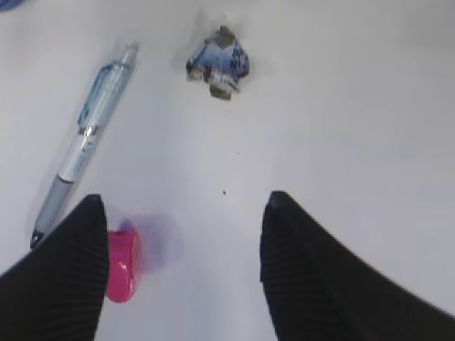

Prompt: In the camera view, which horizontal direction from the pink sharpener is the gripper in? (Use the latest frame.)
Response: right

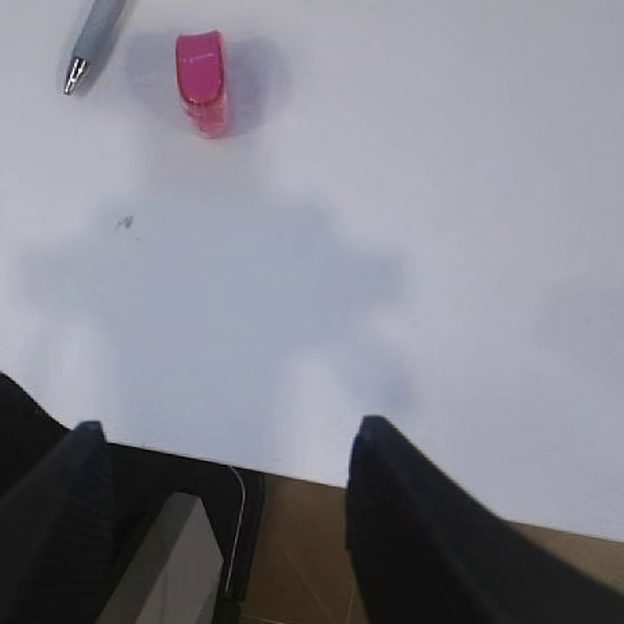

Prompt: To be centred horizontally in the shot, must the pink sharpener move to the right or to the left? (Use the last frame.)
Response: right

